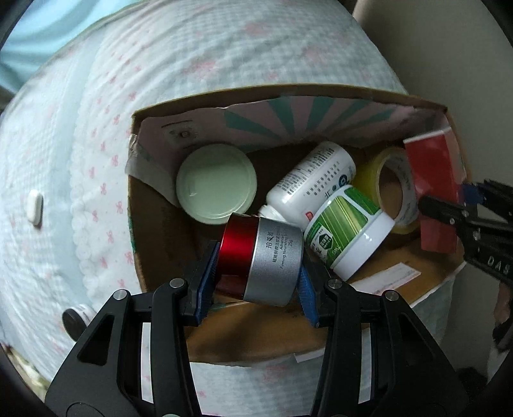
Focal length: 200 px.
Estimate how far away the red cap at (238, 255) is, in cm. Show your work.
Real span ≈ 1.7 cm
Endpoints: (219, 251), (252, 258)
Span in pixels = √((252 - 219)² + (258 - 251)²) = 34 px
Distance = focal length · real span / span in pixels = 200 · 1.7 / 34 = 10.0 cm
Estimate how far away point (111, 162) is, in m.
0.20
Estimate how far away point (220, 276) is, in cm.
9.9
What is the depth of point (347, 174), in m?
0.14
